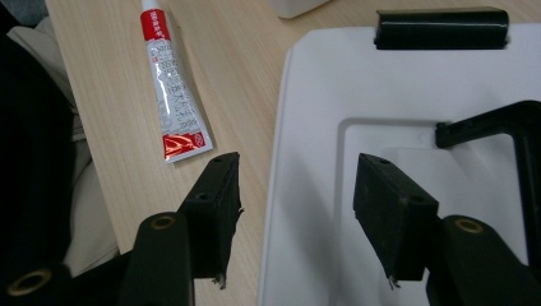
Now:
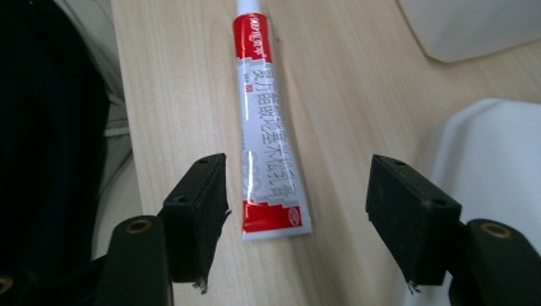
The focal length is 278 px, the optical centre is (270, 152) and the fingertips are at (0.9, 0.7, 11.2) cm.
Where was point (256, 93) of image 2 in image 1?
[160, 61]
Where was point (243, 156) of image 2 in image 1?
[158, 106]
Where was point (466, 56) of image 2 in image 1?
[300, 11]
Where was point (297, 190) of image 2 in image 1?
[198, 120]
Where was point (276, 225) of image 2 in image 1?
[187, 148]
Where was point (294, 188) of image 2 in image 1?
[195, 119]
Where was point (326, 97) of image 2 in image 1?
[215, 59]
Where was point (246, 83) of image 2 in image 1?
[153, 56]
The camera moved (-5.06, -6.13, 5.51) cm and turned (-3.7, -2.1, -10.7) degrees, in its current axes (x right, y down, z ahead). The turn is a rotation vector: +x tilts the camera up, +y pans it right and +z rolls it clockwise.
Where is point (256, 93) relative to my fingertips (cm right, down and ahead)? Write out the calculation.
In image 1: (160, 61)
Lens distortion: small
With the camera's turn undone = (160, 61) rotated by (3.7, 2.1, 10.7) degrees = (190, 24)
Shift in y = 24 - 93 = -69 px
Pixels from centre = 24 - 152 = -128 px
Depth = (focal length * move down - pixels from centre * move ahead) / shift = (278 * (-6.13) - (-128) * 5.51) / (-69) = (-1704.14 - (-705.28)) / (-69) = -998.86 / (-69) = 14.5 cm
Right of the camera = (x - centre x) * depth / focal length = (256 - 270) * 14.5 / 278 = -0.7 cm
Down from the camera = (y - centre y) * depth / focal length = (93 - 152) * 14.5 / 278 = -3.1 cm
Offset = (right, down, depth) - fingertips = (-0.7, -3.1, 14.5) - (0.9, 0.7, 11.2) = (-1.6, -3.8, 3.3) cm
Is that point where the fingertips would close? no
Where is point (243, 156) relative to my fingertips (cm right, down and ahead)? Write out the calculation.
In image 1: (158, 106)
Lens distortion: small
With the camera's turn undone = (158, 106) rotated by (3.7, 2.1, 10.7) degrees = (180, 69)
Shift in y = 69 - 156 = -87 px
Pixels from centre = 69 - 152 = -83 px
Depth = (focal length * move down - pixels from centre * move ahead) / shift = (278 * (-6.13) - (-83) * 5.51) / (-87) = (-1704.14 - (-457.33)) / (-87) = -1246.81 / (-87) = 14.3 cm
Right of the camera = (x - centre x) * depth / focal length = (243 - 270) * 14.3 / 278 = -1.4 cm
Down from the camera = (y - centre y) * depth / focal length = (156 - 152) * 14.3 / 278 = 0.2 cm
Offset = (right, down, depth) - fingertips = (-1.4, 0.2, 14.3) - (0.9, 0.7, 11.2) = (-2.3, -0.5, 3.1) cm
Is that point where the fingertips would close? no
